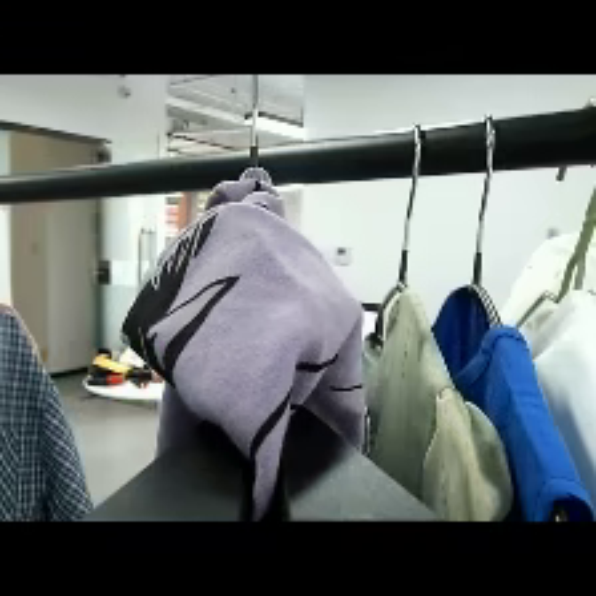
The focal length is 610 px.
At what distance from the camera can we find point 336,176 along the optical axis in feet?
1.43

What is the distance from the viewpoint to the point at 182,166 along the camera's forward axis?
53.1 cm

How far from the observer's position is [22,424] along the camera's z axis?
0.91m

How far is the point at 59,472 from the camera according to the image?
93.7cm

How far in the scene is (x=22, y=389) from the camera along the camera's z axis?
0.90 meters

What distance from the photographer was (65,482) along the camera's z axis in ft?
3.09

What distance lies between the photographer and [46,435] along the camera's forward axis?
927 millimetres

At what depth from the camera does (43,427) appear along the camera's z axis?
924 millimetres

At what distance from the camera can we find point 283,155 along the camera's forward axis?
0.45 meters
